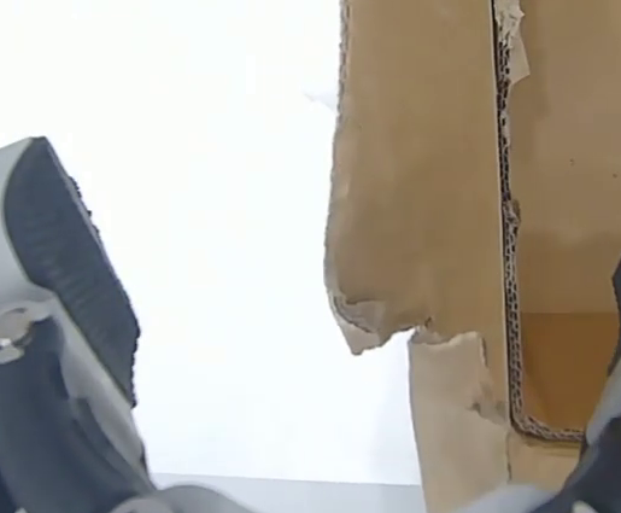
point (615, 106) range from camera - 33.9 cm
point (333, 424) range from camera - 42.7 cm
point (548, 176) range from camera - 35.7 cm
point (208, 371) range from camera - 44.2 cm
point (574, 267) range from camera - 36.4 cm
